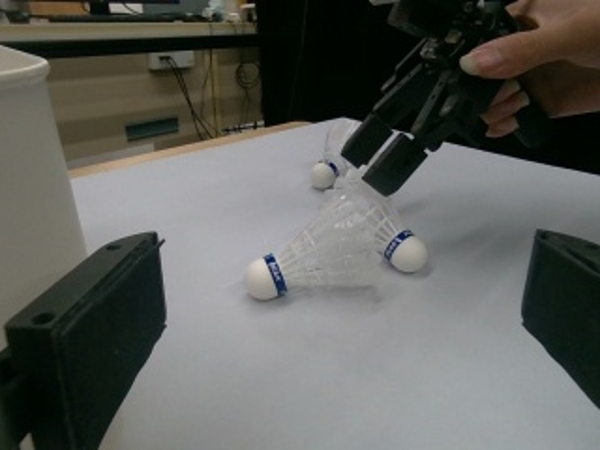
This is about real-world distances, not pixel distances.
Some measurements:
Euclidean the point at <490, 120>–the point at <34, 167> = 27.5 cm
the point at <34, 167> depth (from camera) = 9.4 cm
the point at <122, 257> z distance from camera = 7.9 cm
the point at <81, 282> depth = 7.0 cm
the point at <430, 289> distance from the point at <122, 257> = 22.5 cm
